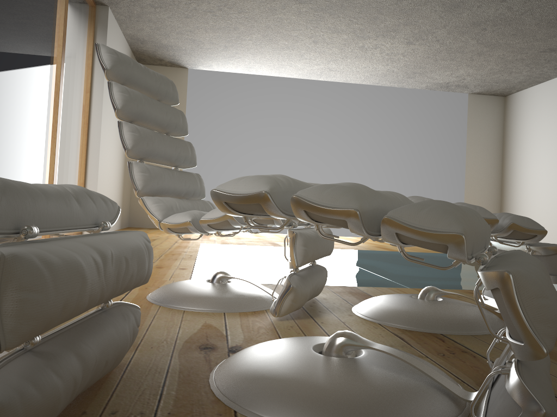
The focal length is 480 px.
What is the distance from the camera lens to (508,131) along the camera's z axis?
791 centimetres

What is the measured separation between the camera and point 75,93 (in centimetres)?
462

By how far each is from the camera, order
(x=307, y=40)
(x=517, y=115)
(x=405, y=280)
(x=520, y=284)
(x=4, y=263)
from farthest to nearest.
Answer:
1. (x=517, y=115)
2. (x=307, y=40)
3. (x=405, y=280)
4. (x=520, y=284)
5. (x=4, y=263)

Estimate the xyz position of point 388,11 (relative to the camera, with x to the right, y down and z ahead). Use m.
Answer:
(1.12, -1.87, 4.91)

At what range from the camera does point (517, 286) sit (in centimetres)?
66

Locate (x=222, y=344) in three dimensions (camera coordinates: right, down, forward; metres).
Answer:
(-0.15, 0.40, 1.28)

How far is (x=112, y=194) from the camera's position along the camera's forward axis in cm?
590

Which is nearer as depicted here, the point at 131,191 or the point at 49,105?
the point at 49,105

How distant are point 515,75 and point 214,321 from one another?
265 inches

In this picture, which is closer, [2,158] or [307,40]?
[2,158]

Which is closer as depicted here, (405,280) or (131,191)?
(405,280)

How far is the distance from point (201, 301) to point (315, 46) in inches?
195

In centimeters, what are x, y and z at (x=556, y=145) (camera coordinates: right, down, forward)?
(391, -68, 678)

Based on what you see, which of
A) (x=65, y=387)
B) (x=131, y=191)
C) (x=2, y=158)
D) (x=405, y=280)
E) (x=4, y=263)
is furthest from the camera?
(x=131, y=191)

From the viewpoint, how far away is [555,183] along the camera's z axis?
6.76 metres

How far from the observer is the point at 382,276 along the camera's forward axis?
2902 millimetres

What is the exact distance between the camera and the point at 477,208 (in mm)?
1551

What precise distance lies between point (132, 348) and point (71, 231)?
461 millimetres

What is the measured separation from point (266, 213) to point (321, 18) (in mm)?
4709

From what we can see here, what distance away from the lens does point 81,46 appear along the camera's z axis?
4.75 m

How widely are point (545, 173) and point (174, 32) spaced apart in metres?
5.50

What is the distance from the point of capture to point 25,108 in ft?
11.3

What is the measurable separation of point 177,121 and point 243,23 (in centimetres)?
362
